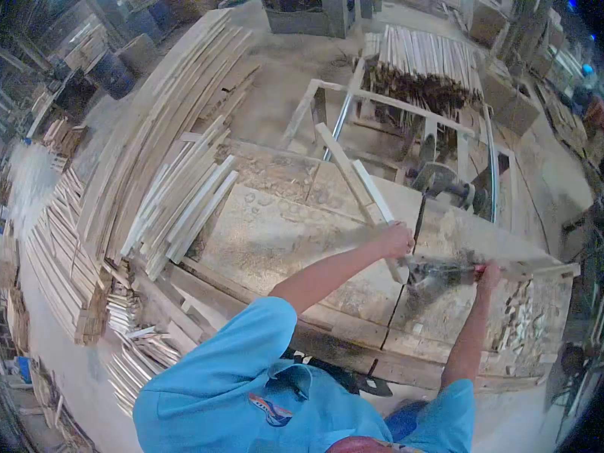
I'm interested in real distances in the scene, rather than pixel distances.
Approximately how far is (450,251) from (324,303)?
426 mm

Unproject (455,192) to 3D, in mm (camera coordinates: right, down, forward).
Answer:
(598, -124, 747)

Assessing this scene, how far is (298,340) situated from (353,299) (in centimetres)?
18.7

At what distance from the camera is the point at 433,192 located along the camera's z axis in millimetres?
730

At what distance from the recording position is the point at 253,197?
739 millimetres

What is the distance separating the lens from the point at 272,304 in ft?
1.088

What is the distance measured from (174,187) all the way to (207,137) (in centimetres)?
24.2

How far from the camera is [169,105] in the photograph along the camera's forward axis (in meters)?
1.417

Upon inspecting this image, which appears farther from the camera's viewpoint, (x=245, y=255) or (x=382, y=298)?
(x=245, y=255)

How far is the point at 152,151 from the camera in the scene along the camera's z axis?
1.447 meters

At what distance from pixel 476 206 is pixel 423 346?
1.866ft

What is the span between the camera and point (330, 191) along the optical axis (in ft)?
2.354

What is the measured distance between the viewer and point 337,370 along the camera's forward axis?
1.773 feet

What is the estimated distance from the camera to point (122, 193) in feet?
4.446

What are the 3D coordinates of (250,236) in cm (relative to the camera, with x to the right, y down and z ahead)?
(-15.8, 3.1, 69.9)

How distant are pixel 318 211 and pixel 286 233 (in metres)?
0.115

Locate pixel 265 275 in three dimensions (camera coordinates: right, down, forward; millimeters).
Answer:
(-106, 143, 660)

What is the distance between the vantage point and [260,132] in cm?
181.0

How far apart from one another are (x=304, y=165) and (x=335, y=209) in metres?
0.196
